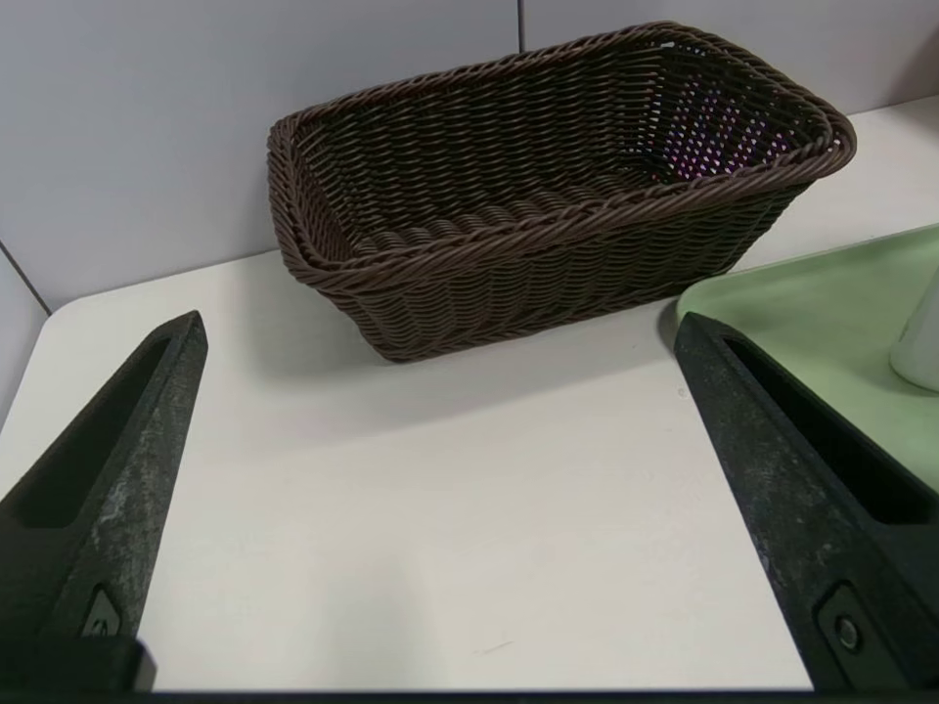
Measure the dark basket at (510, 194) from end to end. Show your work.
Real size ≈ 29.0 cm
Opposite edges: (282, 250), (846, 119)
Size in the image = sqrt((846 - 282)^2 + (250 - 119)^2) = 579 px
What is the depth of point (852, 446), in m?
0.083
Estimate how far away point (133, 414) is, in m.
0.090
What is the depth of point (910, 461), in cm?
28.1
